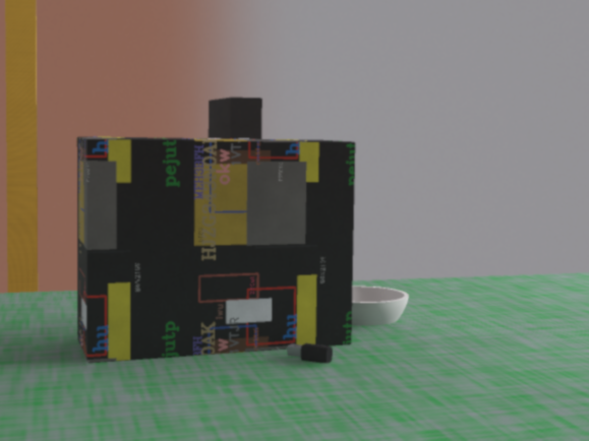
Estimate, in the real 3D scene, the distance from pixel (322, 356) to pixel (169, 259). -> 0.13 metres.
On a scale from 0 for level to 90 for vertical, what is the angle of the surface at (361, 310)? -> 72°.
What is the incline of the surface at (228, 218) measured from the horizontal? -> 90°.
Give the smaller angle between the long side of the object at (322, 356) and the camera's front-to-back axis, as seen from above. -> 62°.
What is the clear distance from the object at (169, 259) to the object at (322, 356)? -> 0.02 metres.
